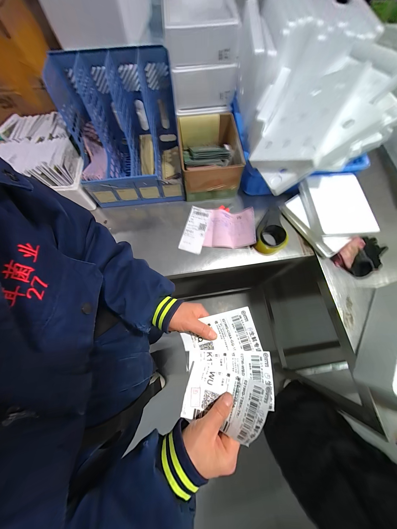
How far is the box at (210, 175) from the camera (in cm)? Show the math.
Edges: (209, 113), (209, 200)
True size ≈ 31.6 cm
Size in pixels = 200 − 113 = 87 px
Focal length ≈ 180 px
Depth = focal length × true size / size in pixels = 180 × 31.6 / 87 = 65.4 cm
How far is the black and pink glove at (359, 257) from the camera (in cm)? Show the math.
Edges: (344, 270), (377, 240)
True size ≈ 14.3 cm
Size in pixels = √((377 − 344)² + (270 − 240)²) = 45 px
Depth = focal length × true size / size in pixels = 180 × 14.3 / 45 = 57.2 cm
